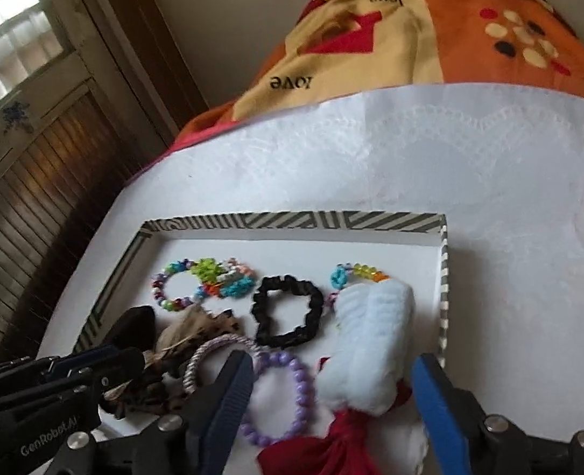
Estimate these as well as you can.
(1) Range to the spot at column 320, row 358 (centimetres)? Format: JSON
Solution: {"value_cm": 21.6}
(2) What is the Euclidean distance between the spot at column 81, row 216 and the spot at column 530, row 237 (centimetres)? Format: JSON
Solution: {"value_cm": 68.8}
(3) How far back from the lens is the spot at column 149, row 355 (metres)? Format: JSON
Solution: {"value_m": 0.239}
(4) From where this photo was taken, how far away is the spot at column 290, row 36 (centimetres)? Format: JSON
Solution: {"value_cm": 49.2}
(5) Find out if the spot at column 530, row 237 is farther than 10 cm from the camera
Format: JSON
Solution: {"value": true}
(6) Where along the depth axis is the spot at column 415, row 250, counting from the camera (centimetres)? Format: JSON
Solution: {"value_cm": 25.6}
